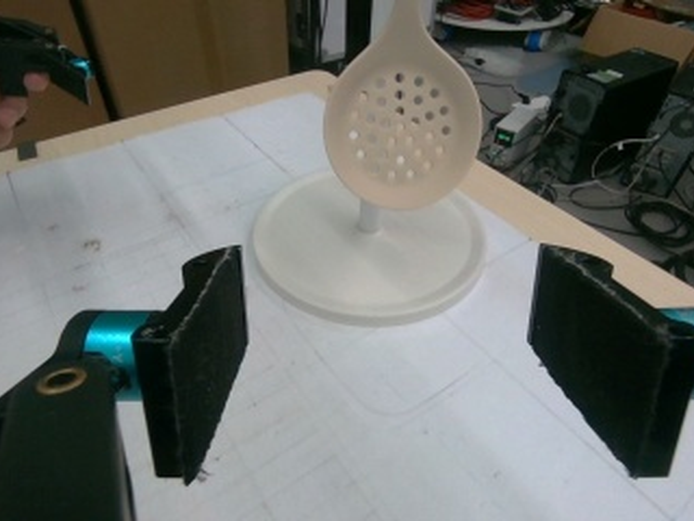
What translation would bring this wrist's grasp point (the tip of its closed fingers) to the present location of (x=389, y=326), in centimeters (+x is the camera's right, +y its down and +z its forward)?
(2.4, 4.3, 24.3)

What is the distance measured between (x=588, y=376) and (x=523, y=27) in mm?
2884

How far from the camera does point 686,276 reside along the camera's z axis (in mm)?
1250

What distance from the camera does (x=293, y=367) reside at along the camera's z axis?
0.328m

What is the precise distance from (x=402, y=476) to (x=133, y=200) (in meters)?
0.368

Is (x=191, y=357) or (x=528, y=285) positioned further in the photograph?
(x=528, y=285)

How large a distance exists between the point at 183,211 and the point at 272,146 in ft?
0.478

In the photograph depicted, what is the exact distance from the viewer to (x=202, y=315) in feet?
0.260

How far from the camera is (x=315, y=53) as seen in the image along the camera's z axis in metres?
2.045

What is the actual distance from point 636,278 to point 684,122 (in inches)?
53.32

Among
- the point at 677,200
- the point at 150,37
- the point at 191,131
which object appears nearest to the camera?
the point at 191,131

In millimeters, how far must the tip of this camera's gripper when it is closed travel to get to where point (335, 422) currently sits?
210

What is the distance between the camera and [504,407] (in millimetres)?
307

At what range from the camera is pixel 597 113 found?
145.5cm

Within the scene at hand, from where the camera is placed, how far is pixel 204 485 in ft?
0.881

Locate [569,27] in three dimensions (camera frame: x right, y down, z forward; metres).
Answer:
(1.275, -1.340, 2.707)

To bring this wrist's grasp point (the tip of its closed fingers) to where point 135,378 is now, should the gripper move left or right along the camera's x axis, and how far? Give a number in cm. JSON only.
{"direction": "left", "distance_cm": 3.9}

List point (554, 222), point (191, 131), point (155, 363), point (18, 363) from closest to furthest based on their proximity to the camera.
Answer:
point (155, 363), point (18, 363), point (554, 222), point (191, 131)

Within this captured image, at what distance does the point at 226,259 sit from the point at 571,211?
1643 millimetres

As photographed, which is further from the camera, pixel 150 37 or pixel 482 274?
pixel 150 37

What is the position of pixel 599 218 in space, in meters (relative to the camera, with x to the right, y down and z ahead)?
(0.810, -0.136, 1.519)

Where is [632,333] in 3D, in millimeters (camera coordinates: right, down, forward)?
(43, 11, 72)

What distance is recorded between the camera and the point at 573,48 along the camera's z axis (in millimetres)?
2602

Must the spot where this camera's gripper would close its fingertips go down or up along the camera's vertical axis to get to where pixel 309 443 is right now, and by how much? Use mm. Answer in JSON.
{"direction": "down", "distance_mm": 106}

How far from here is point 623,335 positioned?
0.074 metres

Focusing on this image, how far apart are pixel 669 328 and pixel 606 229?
1.606m

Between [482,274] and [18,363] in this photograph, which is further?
[482,274]
